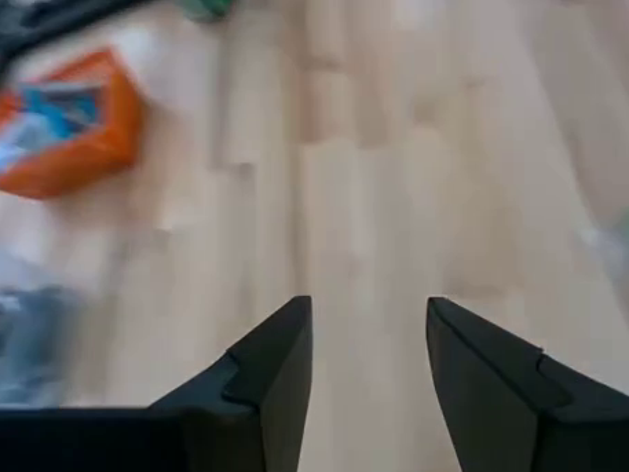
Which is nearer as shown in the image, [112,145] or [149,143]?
[112,145]

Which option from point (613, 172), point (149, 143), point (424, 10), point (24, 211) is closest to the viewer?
point (613, 172)

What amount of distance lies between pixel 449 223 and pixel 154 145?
28.4cm

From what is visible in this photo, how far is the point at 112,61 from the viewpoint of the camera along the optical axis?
40.8cm

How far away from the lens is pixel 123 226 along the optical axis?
39.2 centimetres

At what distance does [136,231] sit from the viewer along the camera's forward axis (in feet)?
1.258

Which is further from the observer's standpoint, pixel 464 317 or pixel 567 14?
pixel 567 14

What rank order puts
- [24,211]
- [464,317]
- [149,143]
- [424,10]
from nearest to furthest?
[464,317] < [424,10] < [149,143] < [24,211]

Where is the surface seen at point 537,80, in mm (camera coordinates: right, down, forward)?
(153, -106, 299)

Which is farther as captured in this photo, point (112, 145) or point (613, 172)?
point (112, 145)

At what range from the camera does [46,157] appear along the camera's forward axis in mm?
388

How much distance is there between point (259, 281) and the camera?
317 mm

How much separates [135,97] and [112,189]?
9.4cm

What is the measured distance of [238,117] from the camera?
1.295 ft

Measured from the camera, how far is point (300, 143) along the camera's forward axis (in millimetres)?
355

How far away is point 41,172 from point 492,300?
15.32 inches

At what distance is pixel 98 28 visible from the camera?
21.71 inches

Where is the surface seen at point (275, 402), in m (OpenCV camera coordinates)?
(-0.006, 0.025, 0.066)

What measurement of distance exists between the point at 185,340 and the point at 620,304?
27.2 centimetres

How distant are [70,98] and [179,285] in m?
0.213

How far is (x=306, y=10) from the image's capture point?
0.420 m

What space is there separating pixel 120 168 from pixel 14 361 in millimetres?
187

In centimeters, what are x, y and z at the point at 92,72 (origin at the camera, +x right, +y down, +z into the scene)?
(-21.4, -15.8, 43.6)
